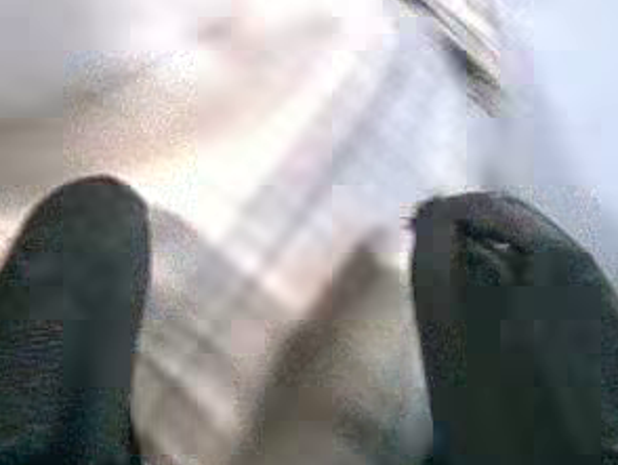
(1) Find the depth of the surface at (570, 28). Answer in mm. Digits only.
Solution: 295
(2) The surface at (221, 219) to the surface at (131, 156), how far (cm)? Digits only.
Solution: 1.6
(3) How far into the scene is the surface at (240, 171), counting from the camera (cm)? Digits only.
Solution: 12.3
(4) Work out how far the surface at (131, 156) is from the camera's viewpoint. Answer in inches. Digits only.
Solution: 4.7
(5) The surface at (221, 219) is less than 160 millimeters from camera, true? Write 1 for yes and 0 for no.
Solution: 1
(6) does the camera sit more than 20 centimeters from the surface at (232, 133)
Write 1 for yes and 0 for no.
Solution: 0
